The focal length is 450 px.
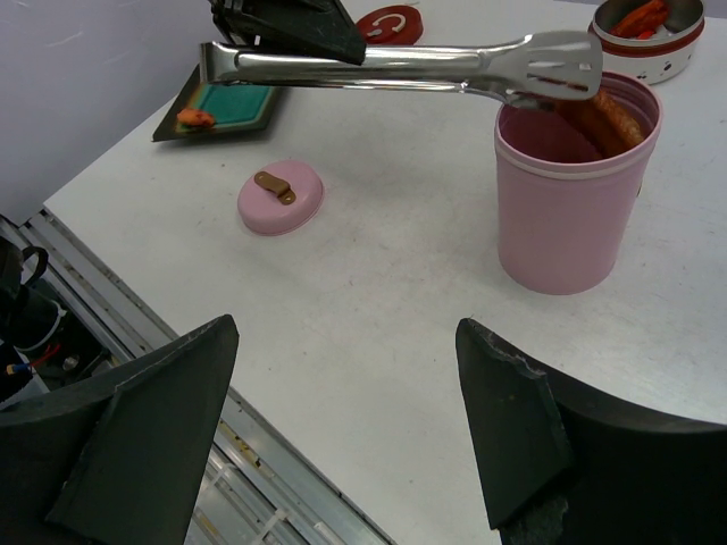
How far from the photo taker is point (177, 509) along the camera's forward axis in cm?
10.4

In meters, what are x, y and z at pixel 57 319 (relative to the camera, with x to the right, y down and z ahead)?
(-0.359, 0.047, 0.516)

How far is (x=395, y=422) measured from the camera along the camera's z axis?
376mm

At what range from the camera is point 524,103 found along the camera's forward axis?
312 millimetres

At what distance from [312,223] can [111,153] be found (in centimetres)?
44.4

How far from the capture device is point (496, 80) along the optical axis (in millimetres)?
295

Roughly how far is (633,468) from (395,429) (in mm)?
335

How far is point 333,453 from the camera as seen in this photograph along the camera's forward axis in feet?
1.23

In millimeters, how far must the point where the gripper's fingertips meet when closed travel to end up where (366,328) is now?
286

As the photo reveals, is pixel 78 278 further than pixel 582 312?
Yes

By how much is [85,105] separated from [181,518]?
2.758ft

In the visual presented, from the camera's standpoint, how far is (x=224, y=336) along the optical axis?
138 mm

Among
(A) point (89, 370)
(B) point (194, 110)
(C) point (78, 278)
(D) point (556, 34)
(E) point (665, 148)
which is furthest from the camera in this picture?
(B) point (194, 110)

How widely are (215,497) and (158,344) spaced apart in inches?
7.56

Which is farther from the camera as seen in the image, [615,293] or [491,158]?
[491,158]

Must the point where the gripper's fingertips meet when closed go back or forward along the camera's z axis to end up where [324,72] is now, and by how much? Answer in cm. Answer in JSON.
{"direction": "forward", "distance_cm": 14.5}

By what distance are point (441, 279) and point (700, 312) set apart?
0.711ft

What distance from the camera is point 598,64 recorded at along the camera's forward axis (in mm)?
284

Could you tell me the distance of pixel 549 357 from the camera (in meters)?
0.37

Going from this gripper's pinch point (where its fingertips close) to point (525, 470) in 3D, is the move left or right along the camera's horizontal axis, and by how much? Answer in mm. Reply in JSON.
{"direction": "right", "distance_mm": 39}

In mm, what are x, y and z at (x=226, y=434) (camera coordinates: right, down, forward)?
(-129, 145, 415)

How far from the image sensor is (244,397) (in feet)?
1.40

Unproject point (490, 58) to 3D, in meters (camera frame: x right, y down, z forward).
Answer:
(0.082, -0.144, 0.288)

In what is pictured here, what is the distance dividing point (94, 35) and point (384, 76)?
0.66 meters

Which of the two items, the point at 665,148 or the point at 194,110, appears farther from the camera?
the point at 194,110

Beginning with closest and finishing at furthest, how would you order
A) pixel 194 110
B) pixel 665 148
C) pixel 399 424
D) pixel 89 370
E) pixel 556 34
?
pixel 556 34, pixel 399 424, pixel 665 148, pixel 89 370, pixel 194 110

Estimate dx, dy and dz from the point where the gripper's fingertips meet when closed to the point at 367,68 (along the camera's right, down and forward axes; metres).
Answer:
(0.009, -0.156, 0.144)
